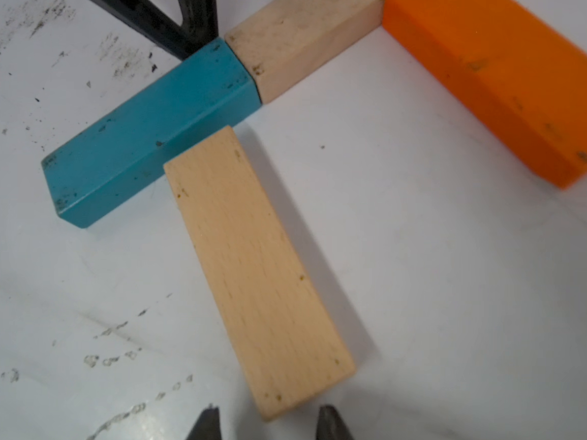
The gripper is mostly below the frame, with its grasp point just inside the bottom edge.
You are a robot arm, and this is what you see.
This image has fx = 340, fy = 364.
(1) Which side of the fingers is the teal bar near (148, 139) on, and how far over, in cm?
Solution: 4.6 to the left
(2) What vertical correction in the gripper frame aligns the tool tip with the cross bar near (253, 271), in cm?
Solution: 3.2 up
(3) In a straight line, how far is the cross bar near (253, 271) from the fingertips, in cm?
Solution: 4.2
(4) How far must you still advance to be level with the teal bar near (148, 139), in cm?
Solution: 6.8
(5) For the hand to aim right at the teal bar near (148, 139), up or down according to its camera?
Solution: up
